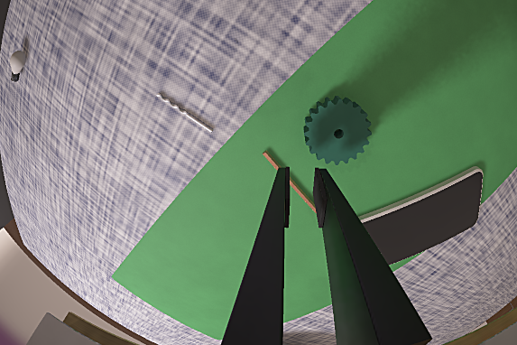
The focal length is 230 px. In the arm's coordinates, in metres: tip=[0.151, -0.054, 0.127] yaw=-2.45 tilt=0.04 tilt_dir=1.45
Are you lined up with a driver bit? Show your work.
Driver bit: pixel (292, 181)
Where the gripper would land: (299, 154)
Error right in the picture ≈ -0.003 m
Error up in the picture ≈ -0.021 m
Picture right, in the arm's axes = (cos(yaw), sin(yaw)) = (cos(-2.45), sin(-2.45)) = (-0.770, -0.638)
Picture up, in the arm's axes = (-sin(yaw), cos(yaw)) = (0.638, -0.770)
Move = error right * picture right + error up * picture up = -0.003 * (-0.770, -0.638) + (-0.021) * (0.638, -0.770) = (-0.011, 0.018) m
Target = tip + move = (0.151, -0.054) + (-0.011, 0.018) = (0.140, -0.036) m
Length of the move = sqrt((-0.011)^2 + 0.018^2) = 0.021 m
Lined up (within 0.02 m)? 0.021 >= 0.02, so no
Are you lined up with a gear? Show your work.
Gear: pixel (333, 121)
Where the gripper would land: (299, 154)
Error right in the picture ≈ 0.019 m
Error up in the picture ≈ 0.028 m
Picture right, in the arm's axes = (cos(yaw), sin(yaw)) = (cos(-2.45), sin(-2.45)) = (-0.770, -0.638)
Picture up, in the arm's axes = (-sin(yaw), cos(yaw)) = (0.638, -0.770)
Move = error right * picture right + error up * picture up = 0.019 * (-0.770, -0.638) + 0.028 * (0.638, -0.770) = (0.003, -0.034) m
Target = tip + move = (0.151, -0.054) + (0.003, -0.034) = (0.154, -0.088) m
Length of the move = sqrt(0.003^2 + (-0.034)^2) = 0.034 m
Lined up (within 0.02 m)? 0.034 >= 0.02, so no
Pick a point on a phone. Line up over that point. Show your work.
Phone: pixel (426, 217)
Where the gripper would land: (299, 154)
Error right in the picture ≈ 0.115 m
Error up in the picture ≈ -0.054 m
Picture right, in the arm's axes = (cos(yaw), sin(yaw)) = (cos(-2.45), sin(-2.45)) = (-0.770, -0.638)
Picture up, in the arm's axes = (-sin(yaw), cos(yaw)) = (0.638, -0.770)
Move = error right * picture right + error up * picture up = 0.115 * (-0.770, -0.638) + (-0.054) * (0.638, -0.770) = (-0.123, -0.032) m
Target = tip + move = (0.151, -0.054) + (-0.123, -0.032) = (0.028, -0.086) m
Length of the move = sqrt((-0.123)^2 + (-0.032)^2) = 0.127 m
Lined up already (within 0.02 m)? 0.127 >= 0.02, so no
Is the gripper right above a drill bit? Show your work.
Drill bit: pixel (187, 114)
Where the gripper would land: (299, 154)
Error right in the picture ≈ -0.077 m
Error up in the picture ≈ 0.028 m
Picture right, in the arm's axes = (cos(yaw), sin(yaw)) = (cos(-2.45), sin(-2.45)) = (-0.770, -0.638)
Picture up, in the arm's axes = (-sin(yaw), cos(yaw)) = (0.638, -0.770)
Move = error right * picture right + error up * picture up = -0.077 * (-0.770, -0.638) + 0.028 * (0.638, -0.770) = (0.077, 0.028) m
Target = tip + move = (0.151, -0.054) + (0.077, 0.028) = (0.228, -0.026) m
Length of the move = sqrt(0.077^2 + 0.028^2) = 0.082 m
Lined up (within 0.02 m)? 0.082 >= 0.02, so no
